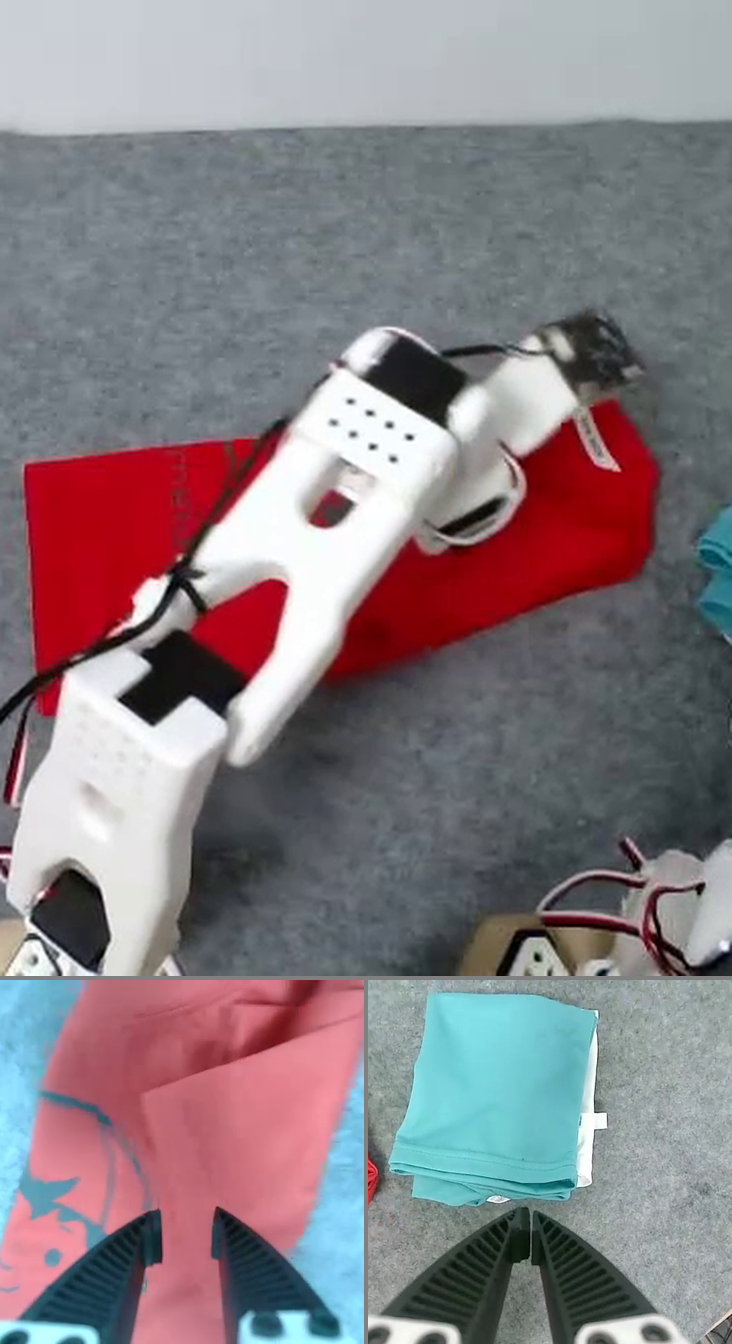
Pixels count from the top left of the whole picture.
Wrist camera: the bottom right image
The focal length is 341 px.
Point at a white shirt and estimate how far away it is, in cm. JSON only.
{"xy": [591, 1094], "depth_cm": 29.3}
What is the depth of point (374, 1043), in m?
0.304
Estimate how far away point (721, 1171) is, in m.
0.326
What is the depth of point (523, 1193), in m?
0.261
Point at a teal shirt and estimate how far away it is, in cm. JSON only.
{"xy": [502, 1094], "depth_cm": 27.5}
